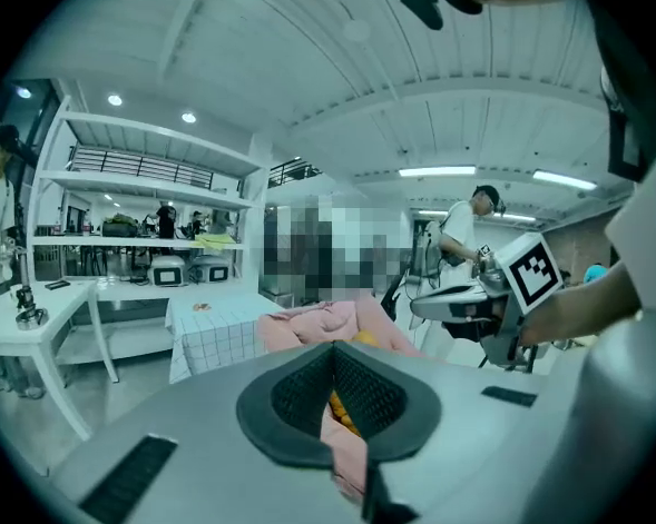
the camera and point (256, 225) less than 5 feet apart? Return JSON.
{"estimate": false}
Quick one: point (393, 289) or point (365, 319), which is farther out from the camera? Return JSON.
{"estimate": "point (393, 289)"}
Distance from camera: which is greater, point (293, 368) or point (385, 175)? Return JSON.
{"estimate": "point (385, 175)"}
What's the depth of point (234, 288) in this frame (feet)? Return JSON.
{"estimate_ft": 5.0}
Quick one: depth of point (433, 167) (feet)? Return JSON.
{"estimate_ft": 7.0}
